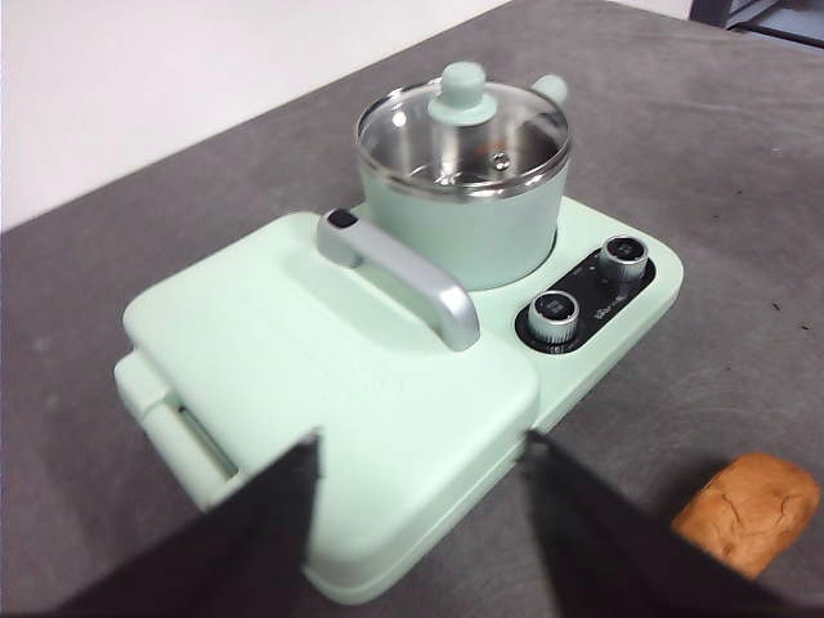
If this photo were printed on thin paper and viewed from the back against a light, which side would the knob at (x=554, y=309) be on, right or left?
Left.
If the camera panned right, would the knob's distance from the centre of the view grow?
No.
